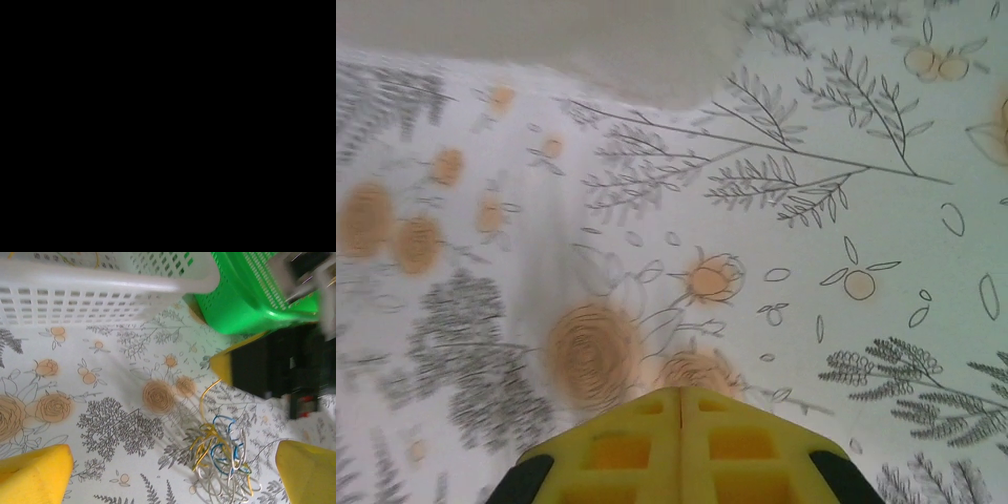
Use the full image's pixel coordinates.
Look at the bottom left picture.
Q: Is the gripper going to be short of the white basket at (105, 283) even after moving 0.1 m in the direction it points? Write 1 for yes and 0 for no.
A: 0
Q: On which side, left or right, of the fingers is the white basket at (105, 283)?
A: I'm going with left.
